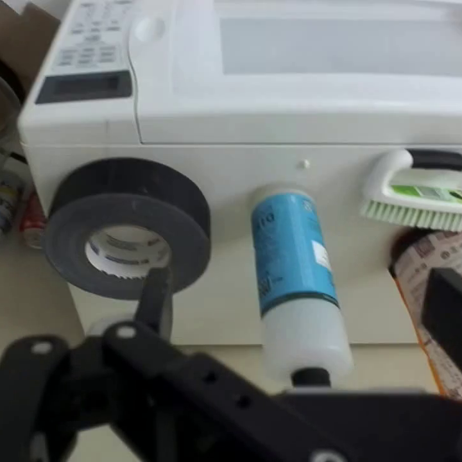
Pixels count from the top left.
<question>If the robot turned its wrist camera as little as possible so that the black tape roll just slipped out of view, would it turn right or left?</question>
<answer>right</answer>
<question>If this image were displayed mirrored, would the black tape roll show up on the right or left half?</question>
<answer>right</answer>
